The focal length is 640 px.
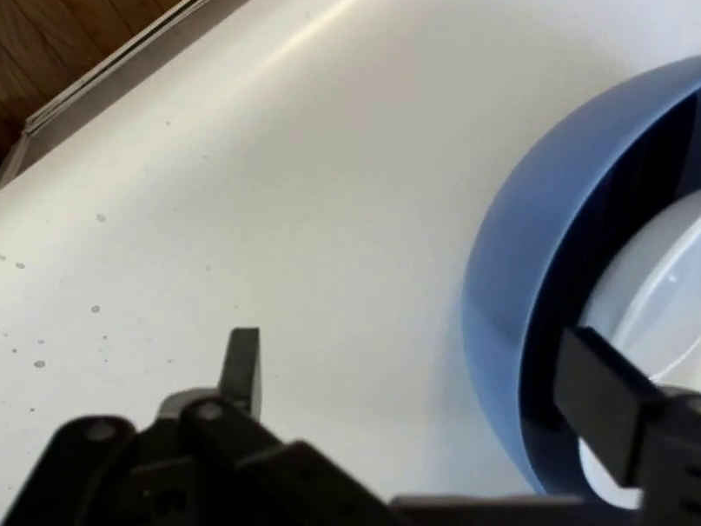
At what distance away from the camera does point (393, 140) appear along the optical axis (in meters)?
0.22

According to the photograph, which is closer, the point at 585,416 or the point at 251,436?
the point at 251,436

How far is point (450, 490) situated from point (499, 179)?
13.9cm

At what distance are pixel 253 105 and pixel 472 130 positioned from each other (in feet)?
0.26

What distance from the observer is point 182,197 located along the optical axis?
0.644 feet

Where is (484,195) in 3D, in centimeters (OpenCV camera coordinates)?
(4.8, -2.5, 24.0)

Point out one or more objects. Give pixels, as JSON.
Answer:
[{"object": "purple bowl", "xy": [507, 249]}]

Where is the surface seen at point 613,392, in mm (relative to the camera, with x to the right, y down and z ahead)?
(56, 28, 141)

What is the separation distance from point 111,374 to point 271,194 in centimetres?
8.1

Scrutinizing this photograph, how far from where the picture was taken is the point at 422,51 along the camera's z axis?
0.21 meters

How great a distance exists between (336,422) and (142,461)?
0.15 meters

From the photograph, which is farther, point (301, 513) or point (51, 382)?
point (51, 382)

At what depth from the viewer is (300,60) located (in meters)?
0.20

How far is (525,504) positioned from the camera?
9.8cm

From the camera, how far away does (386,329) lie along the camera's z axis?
0.796ft

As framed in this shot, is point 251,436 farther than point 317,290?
No

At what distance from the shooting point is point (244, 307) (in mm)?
217

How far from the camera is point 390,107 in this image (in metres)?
0.21
